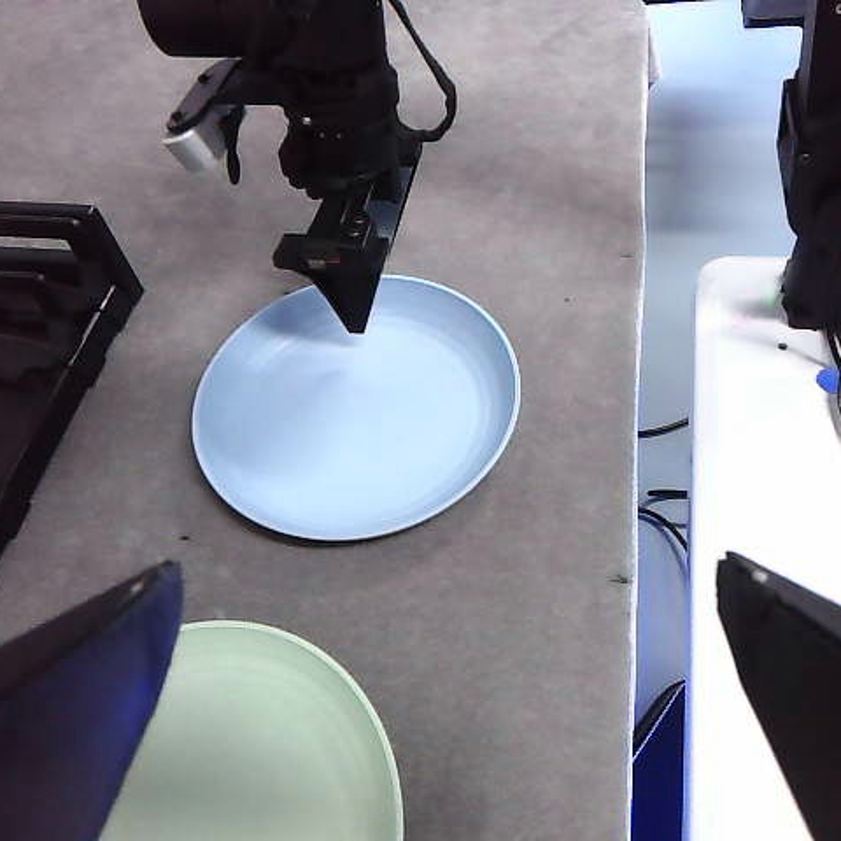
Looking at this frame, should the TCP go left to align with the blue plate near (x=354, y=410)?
yes
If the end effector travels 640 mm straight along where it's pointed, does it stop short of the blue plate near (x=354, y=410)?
no
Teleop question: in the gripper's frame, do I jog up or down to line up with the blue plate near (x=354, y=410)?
down
